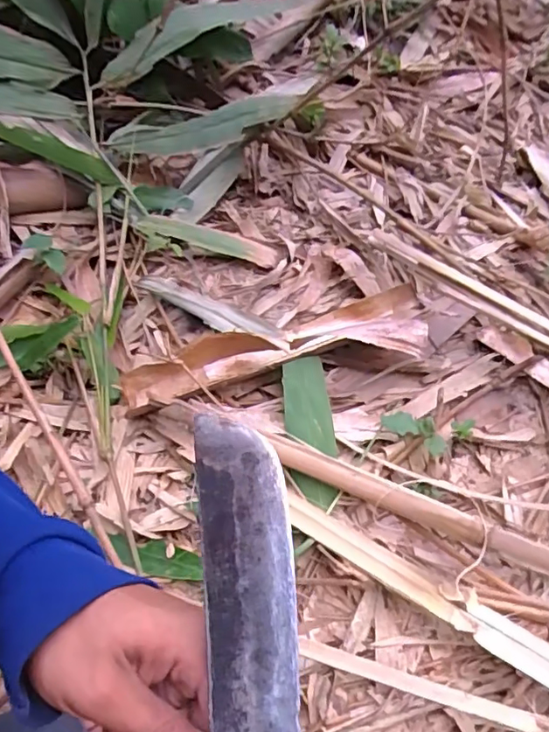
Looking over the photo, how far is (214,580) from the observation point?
8.96 inches

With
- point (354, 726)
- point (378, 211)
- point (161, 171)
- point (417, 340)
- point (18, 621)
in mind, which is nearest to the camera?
point (18, 621)

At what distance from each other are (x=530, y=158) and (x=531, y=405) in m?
0.458

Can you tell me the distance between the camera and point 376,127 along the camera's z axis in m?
1.030

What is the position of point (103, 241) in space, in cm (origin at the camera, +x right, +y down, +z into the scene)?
(-26.2, -18.9, 88.4)

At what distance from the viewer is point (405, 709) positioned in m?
0.479

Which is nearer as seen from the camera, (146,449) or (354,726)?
(354,726)

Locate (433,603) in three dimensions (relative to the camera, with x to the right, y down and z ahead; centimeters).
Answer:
(14.8, 22.1, 50.2)

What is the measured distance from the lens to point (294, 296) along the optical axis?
2.577 ft

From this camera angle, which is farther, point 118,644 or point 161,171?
point 161,171

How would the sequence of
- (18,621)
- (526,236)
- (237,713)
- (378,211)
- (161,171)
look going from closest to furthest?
(237,713) → (18,621) → (526,236) → (378,211) → (161,171)

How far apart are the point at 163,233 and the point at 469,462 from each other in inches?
21.05

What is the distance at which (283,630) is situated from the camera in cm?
22.2

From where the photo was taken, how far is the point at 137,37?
0.907m

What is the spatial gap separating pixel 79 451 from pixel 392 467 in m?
0.382

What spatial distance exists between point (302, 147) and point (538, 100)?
485 mm

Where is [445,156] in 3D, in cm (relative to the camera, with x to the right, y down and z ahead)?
(27.6, -33.5, 91.8)

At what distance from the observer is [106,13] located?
2.981 ft

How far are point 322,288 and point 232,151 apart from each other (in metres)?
0.283

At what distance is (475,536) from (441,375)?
8.59 inches

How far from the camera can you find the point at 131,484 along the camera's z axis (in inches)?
26.04

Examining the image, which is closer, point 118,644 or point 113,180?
point 118,644

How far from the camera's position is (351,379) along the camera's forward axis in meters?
0.705
